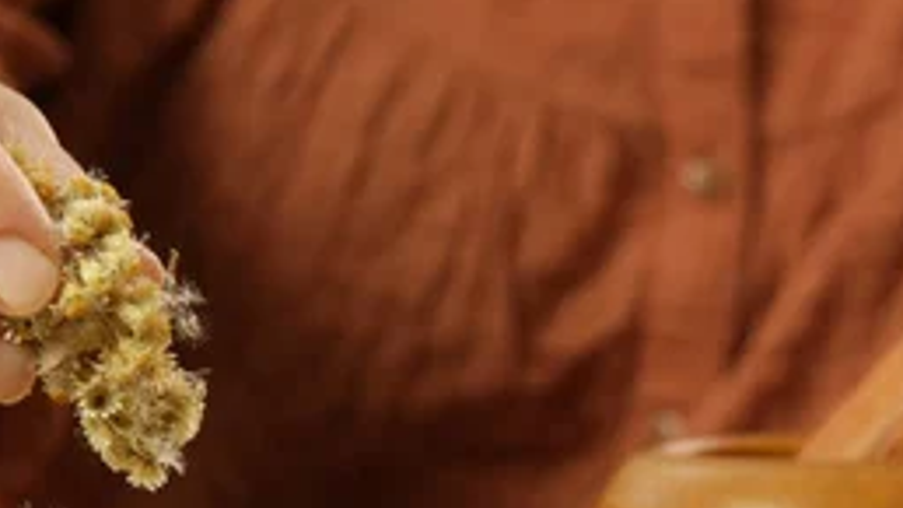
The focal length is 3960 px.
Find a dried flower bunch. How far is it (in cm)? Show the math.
Location: (113, 331)
Opposite edges: (71, 176), (159, 485)
Size in pixels = sqrt((159 - 71)**2 + (485 - 176)**2) = 321 px
Actual size ~ 5.2 cm
Distance from the camera = focal length * actual size / size in pixels = 3960 * 5.2 / 321 = 64.1 cm
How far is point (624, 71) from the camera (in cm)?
103.6
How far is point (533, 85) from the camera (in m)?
1.034
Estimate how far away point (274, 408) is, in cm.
104.7
